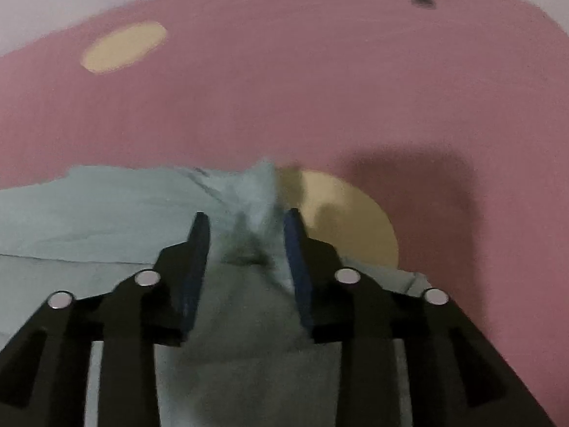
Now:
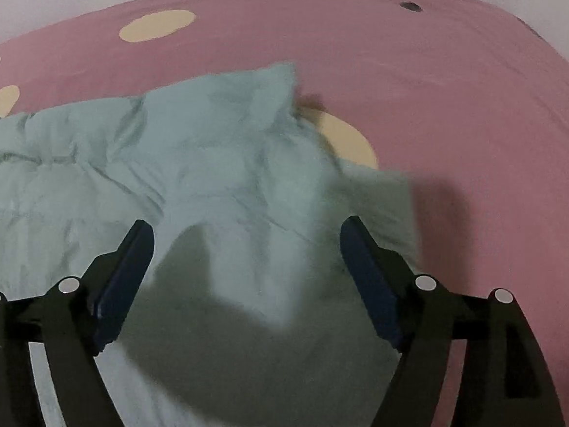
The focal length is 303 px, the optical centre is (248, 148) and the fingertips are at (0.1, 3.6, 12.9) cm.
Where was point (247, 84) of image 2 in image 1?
[228, 189]
